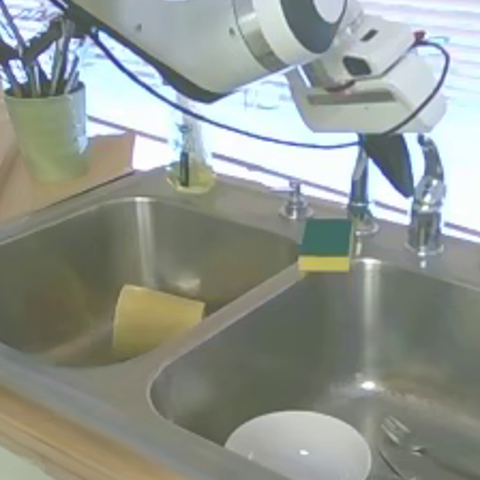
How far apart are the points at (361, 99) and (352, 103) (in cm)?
1.4
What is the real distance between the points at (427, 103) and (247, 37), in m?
0.196
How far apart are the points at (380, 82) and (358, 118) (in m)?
0.086
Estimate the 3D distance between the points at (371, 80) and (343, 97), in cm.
7.6
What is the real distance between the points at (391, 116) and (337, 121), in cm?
8.8
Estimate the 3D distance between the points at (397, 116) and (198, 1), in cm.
22.9
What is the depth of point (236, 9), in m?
0.740
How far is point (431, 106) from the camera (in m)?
0.836
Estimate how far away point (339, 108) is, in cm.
91.8
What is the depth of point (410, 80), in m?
0.821
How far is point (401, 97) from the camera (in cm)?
82.8
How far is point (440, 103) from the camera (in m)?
0.843
